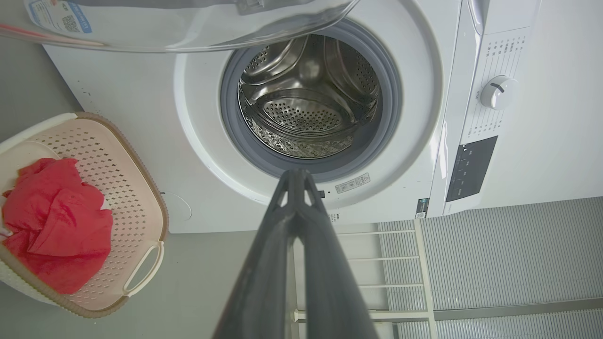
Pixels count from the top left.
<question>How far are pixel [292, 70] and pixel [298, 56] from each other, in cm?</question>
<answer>Best guess: 5.0 centimeters.</answer>
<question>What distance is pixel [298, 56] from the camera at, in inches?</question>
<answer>29.1 inches from the camera.</answer>
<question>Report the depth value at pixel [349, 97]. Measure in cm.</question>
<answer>79.0 centimeters from the camera.</answer>
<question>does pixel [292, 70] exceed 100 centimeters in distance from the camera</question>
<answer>no</answer>
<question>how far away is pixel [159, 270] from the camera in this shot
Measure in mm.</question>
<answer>The depth is 658 millimeters.</answer>
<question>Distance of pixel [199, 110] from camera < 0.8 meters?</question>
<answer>yes</answer>
